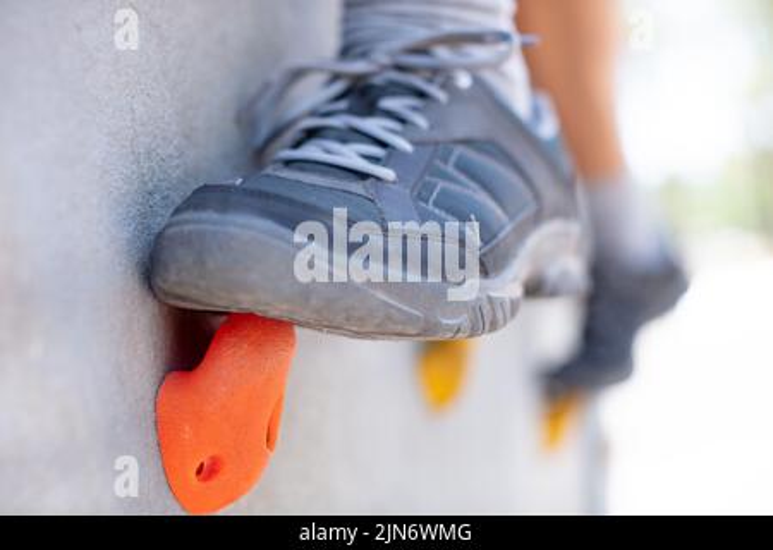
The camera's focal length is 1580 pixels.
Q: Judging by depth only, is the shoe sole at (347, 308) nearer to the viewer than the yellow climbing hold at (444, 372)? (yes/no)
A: yes
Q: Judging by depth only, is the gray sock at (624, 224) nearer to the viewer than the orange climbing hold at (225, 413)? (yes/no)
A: no
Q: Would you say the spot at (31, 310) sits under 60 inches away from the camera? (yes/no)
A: yes
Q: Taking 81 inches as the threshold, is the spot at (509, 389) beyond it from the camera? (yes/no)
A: no
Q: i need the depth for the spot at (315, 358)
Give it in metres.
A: 1.050 metres
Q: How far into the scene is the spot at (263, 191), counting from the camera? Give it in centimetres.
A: 80.5 centimetres
